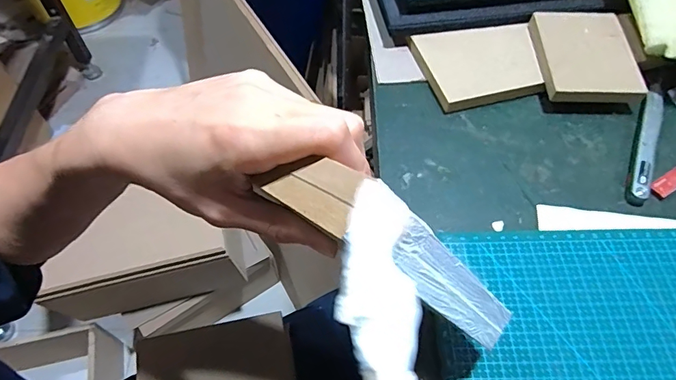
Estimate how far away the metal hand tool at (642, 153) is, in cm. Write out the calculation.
Edge pixels: (656, 85), (635, 205)
Physical span parallel to the image plane ~ 10.3 cm
Span in the image = sqrt((656 - 635)**2 + (205 - 85)**2) = 122 px
Focal length ~ 440 px
Depth = focal length * physical span / span in the image = 440 * 10.3 / 122 = 37.1 cm
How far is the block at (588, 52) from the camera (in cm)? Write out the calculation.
Edge pixels: (531, 17), (646, 93)
Physical span parallel to the image plane ~ 12.8 cm
Span in the image = sqrt((646 - 531)**2 + (93 - 17)**2) = 138 px
Depth = focal length * physical span / span in the image = 440 * 12.8 / 138 = 40.8 cm
